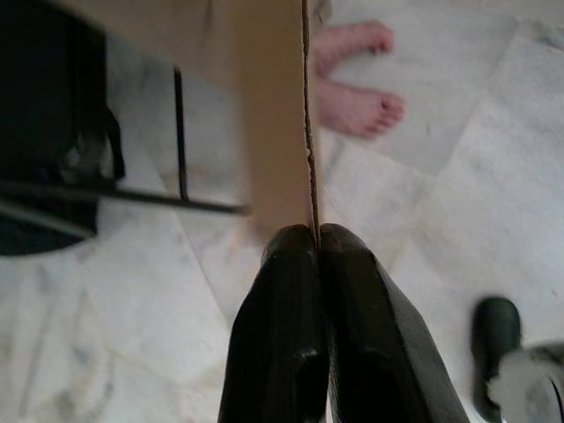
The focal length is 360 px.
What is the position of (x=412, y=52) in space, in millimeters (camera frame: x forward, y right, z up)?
(672, 242, 297)

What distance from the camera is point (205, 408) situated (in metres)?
0.728

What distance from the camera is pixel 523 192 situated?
593 mm

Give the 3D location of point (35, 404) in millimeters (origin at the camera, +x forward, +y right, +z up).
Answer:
(901, -628, -493)

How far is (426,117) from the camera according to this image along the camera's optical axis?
2.159 ft

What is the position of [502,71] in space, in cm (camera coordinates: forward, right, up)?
(61.9, 38.0, 24.1)

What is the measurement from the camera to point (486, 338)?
1.842ft

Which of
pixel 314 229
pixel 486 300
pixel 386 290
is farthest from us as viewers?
pixel 486 300

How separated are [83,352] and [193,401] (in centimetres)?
32.8

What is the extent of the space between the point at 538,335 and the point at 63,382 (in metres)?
1.023

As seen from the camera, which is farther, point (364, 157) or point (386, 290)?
point (364, 157)

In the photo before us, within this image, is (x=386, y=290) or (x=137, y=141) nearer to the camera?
(x=386, y=290)

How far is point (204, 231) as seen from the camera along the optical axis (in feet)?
2.543

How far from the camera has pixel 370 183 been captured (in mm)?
677

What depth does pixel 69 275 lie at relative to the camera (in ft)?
2.975

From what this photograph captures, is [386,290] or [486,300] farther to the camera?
[486,300]

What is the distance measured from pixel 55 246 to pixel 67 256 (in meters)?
0.076

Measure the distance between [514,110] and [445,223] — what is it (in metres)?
0.227

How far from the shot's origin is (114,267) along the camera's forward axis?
859 mm

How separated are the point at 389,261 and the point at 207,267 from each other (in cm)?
37.5

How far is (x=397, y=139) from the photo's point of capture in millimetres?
671

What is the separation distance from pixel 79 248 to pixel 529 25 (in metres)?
1.070

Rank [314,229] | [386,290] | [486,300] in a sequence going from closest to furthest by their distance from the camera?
[386,290] → [314,229] → [486,300]
